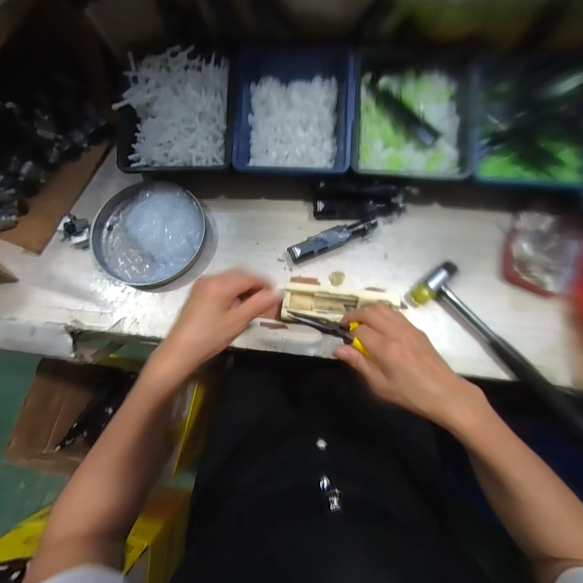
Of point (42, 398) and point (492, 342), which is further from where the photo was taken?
point (42, 398)

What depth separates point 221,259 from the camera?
0.397 metres

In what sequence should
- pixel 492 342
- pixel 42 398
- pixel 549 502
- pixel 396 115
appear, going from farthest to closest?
pixel 42 398 > pixel 396 115 > pixel 492 342 > pixel 549 502

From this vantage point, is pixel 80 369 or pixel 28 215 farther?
pixel 80 369

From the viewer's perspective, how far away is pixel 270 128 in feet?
1.344

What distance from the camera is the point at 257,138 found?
40.6 centimetres

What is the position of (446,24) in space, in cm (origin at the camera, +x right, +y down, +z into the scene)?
(18.8, -32.3, 35.8)

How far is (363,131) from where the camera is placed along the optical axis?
0.394 metres

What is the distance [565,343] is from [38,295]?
0.664 metres

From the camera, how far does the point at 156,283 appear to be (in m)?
0.380

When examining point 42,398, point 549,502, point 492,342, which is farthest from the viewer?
point 42,398

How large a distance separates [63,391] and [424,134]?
0.872 meters

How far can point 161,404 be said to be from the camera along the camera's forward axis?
10.13 inches

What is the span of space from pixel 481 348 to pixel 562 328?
0.102m

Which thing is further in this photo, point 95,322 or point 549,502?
point 95,322

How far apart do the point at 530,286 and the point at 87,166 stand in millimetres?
635

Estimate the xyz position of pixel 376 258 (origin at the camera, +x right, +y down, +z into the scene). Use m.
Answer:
(0.112, -0.044, 0.393)

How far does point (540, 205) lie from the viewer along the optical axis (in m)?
0.403

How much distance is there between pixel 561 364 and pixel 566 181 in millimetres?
221

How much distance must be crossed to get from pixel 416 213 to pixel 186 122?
0.327m

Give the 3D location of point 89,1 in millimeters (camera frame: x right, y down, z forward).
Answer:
(-221, -318, 327)

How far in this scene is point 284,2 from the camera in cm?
35.3

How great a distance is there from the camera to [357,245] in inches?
15.59
